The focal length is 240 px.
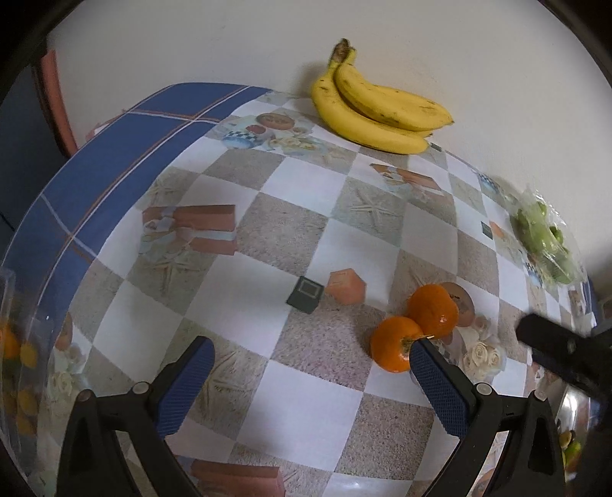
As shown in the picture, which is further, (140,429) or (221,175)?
(221,175)

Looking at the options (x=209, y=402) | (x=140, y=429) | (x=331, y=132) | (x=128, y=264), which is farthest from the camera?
(x=331, y=132)

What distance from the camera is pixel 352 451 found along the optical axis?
12.0 cm

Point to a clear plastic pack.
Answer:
(545, 239)

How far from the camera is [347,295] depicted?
17.0 centimetres

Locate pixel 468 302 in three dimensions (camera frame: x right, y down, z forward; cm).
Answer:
(14.9, 3.2, 18.4)

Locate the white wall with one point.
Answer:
[191,42]

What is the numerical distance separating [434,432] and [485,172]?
16.40 inches

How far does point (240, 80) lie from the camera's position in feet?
1.05

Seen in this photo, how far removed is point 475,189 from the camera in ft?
0.91

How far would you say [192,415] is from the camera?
11.5 cm

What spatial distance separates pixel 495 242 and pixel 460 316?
0.14 metres

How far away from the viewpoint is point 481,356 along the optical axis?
0.530ft

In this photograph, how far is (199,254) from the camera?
166 mm

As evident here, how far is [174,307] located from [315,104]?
0.908ft

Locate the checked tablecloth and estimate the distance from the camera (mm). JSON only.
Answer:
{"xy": [306, 184], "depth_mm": 213}

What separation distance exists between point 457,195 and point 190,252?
0.31 m

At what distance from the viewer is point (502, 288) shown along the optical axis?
7.78 inches

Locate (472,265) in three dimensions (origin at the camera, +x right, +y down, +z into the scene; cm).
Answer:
(17.0, -0.4, 20.4)

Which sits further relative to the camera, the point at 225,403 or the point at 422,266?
the point at 422,266
